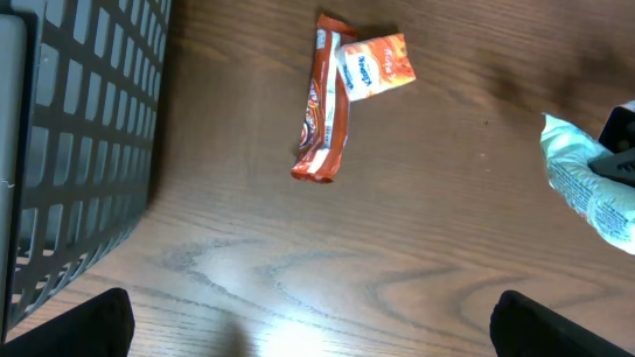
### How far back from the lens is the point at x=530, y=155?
The z-distance from the camera to the point at x=530, y=155 is 16.9 inches.

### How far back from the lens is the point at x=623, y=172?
The z-distance from the camera to the point at x=623, y=172 is 10.2 inches.

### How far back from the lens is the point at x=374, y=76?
The z-distance from the camera to the point at x=374, y=76 is 14.4 inches.

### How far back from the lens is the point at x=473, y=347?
The z-distance from the camera to the point at x=473, y=347 is 16.7 inches.

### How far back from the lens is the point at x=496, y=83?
The z-distance from the camera to the point at x=496, y=83 is 16.8 inches.

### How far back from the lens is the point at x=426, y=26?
The z-distance from the camera to the point at x=426, y=26 is 16.5 inches.

